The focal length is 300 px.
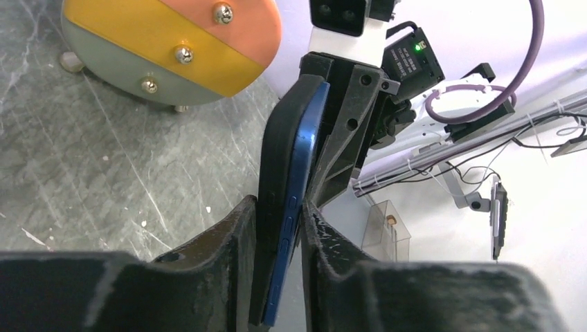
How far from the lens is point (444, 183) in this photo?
34.14 inches

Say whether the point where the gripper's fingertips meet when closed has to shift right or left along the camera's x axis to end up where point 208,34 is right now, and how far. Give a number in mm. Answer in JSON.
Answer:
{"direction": "left", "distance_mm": 93}

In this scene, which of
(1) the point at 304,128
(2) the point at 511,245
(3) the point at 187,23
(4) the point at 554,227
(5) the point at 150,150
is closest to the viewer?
(1) the point at 304,128

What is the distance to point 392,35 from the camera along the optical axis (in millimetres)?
306

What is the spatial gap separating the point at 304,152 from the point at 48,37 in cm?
43.2

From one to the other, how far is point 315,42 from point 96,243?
31.2 centimetres

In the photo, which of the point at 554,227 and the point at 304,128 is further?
the point at 554,227

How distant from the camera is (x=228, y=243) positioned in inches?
3.44

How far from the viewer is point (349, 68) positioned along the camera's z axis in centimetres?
21.9

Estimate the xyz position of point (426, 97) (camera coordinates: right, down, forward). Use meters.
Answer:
(0.185, -0.098, 0.413)

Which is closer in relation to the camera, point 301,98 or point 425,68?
point 301,98

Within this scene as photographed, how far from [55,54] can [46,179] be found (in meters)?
0.17

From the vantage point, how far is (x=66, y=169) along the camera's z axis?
33.3 centimetres

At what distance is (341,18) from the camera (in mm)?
218

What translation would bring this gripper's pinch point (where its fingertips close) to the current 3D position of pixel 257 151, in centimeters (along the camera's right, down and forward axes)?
(-6.8, -5.1, 48.4)

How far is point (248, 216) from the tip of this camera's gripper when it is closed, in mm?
37

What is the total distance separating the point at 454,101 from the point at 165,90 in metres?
0.41

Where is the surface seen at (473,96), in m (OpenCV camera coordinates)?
(0.262, -0.104, 0.429)

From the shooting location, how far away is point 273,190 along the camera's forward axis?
13.5 cm

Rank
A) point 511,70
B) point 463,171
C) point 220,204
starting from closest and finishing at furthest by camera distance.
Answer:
point 220,204
point 511,70
point 463,171

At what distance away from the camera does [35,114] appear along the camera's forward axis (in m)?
0.33

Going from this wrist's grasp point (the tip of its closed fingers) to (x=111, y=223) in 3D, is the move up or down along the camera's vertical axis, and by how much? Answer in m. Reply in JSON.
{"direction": "down", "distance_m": 0.048}

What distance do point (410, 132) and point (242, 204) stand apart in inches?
18.67

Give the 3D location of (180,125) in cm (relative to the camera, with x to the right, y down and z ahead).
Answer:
(-18.5, -7.0, 49.1)

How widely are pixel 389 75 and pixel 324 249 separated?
0.24 metres

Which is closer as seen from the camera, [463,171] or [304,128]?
[304,128]

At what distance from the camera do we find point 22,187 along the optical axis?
11.65 inches
